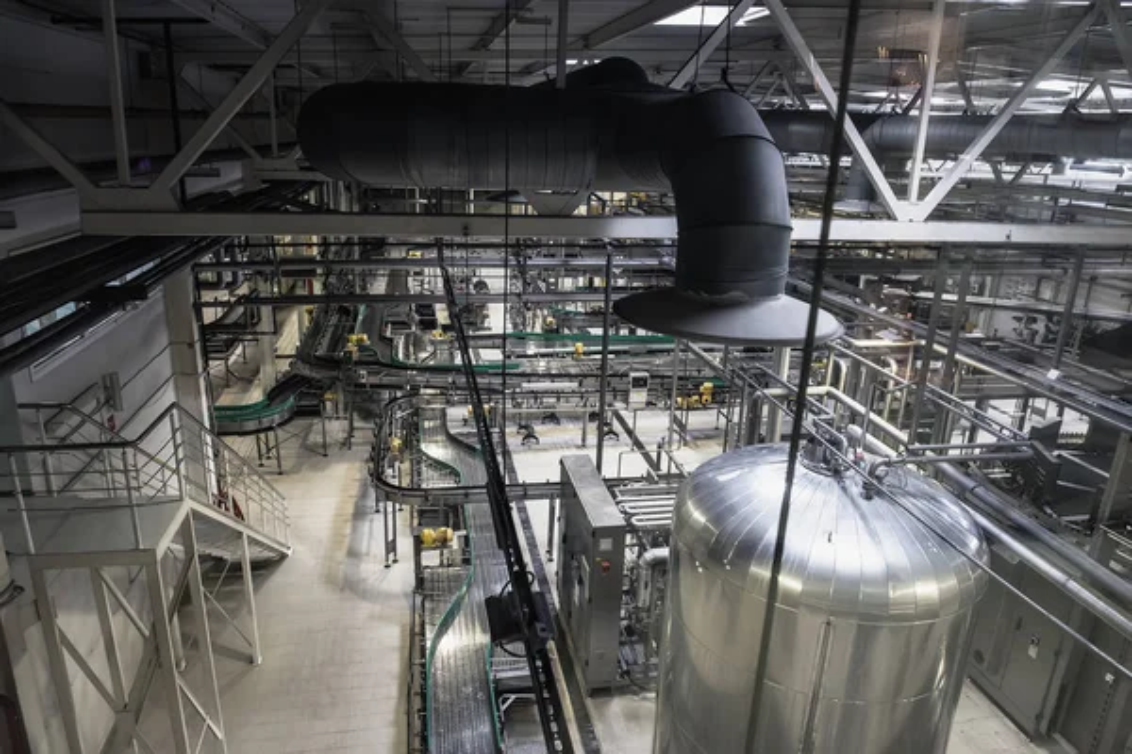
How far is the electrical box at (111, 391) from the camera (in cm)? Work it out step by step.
Edge pixels: (109, 372), (115, 411)
Physical size ~ 38.1 cm
Size in pixels = sqrt((115 - 109)**2 + (411 - 372)**2) = 39 px
Focal length ~ 720 px
Distance from the camera = focal length * physical size / size in pixels = 720 * 38.1 / 39 = 703.4 cm
